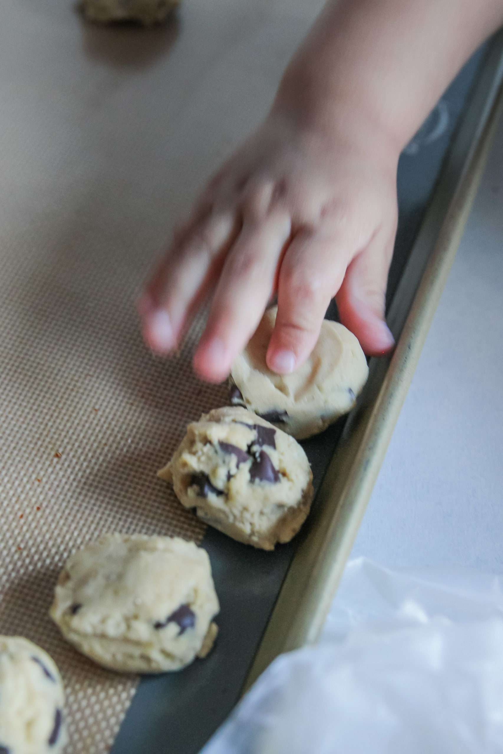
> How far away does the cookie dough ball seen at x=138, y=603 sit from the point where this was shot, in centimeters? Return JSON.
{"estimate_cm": 26.9}
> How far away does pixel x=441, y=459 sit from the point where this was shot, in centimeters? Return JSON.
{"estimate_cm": 33.0}
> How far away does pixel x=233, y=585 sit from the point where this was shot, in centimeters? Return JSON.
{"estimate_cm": 29.4}
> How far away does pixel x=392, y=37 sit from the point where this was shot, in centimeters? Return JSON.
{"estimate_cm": 35.5}
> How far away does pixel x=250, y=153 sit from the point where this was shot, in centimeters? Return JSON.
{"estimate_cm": 34.8}
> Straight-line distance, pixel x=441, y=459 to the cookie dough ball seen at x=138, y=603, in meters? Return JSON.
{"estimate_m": 0.117}
